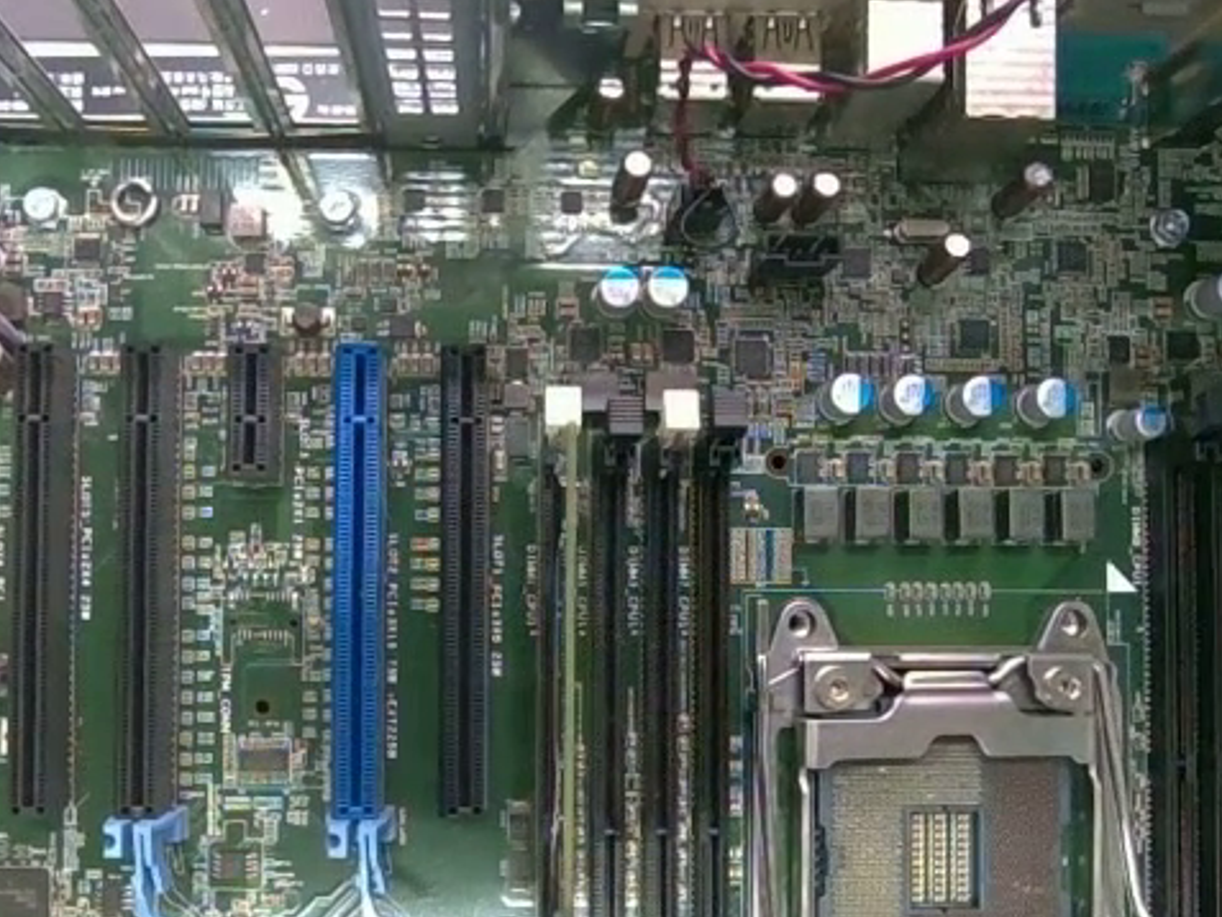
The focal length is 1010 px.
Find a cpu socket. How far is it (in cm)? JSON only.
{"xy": [949, 913], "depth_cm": 20.2}
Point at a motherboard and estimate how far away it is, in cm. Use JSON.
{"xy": [370, 567], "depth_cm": 19.9}
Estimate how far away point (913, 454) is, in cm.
20.6
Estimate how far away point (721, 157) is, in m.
0.207
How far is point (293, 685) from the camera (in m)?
0.202
